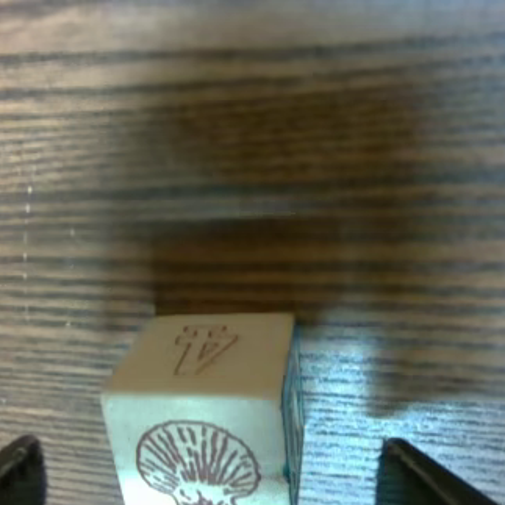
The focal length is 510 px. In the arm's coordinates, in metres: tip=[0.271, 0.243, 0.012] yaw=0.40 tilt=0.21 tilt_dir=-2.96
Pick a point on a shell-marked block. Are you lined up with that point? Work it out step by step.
Shell-marked block: at (200, 397)
Going straight down, the gripper lands at: (207, 465)
Error right in the image ≈ 0.001 m
Error up in the image ≈ 0.023 m
Image right, in the arm's axes = (cos(yaw), sin(yaw)) = (cos(0.40), sin(0.40)) = (0.921, 0.389)
Image up, in the arm's axes = (-sin(yaw), cos(yaw)) = (-0.389, 0.921)
Move = error right · image right + error up · image up = 0.001 · (0.921, 0.389) + 0.023 · (-0.389, 0.921) = (-0.008, 0.022) m
Goal = tip + move = (0.271, 0.243) + (-0.008, 0.022) = (0.263, 0.265) m
Length of the move = √((-0.008)² + 0.022²) = 0.023 m
Lined up (within 0.02 m)? 0.023 ≥ 0.02, so no
